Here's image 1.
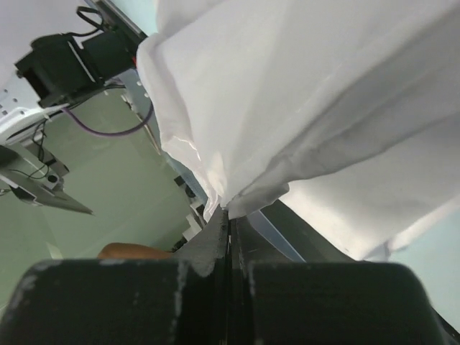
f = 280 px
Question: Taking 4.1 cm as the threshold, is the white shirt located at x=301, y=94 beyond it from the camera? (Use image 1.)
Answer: yep

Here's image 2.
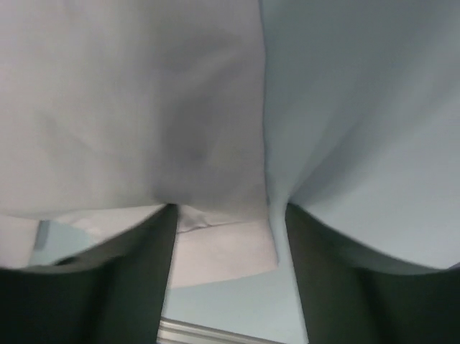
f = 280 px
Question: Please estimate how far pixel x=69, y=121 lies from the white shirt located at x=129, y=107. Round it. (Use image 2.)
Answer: 3 cm

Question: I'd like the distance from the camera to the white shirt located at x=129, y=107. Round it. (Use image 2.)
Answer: 12 cm

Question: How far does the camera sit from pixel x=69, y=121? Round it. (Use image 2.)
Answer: 12 cm

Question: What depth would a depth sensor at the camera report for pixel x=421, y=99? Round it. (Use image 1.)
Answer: 8 cm

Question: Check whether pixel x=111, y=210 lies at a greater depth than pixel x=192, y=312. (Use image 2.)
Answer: nope

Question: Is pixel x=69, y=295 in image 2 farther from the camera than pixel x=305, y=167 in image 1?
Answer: nope

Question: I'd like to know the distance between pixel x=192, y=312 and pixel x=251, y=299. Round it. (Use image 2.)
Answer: 6 cm

